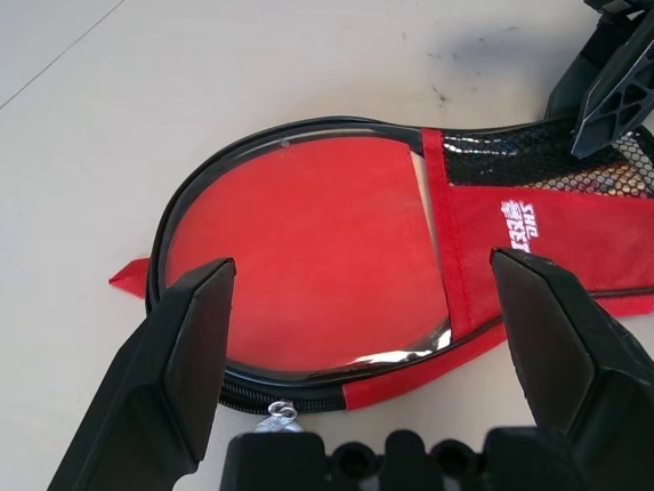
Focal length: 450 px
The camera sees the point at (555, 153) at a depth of 11 in.
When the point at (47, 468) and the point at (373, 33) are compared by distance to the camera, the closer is the point at (47, 468).
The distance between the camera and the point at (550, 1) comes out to 16 in.
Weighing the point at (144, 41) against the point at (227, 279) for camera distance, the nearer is the point at (227, 279).
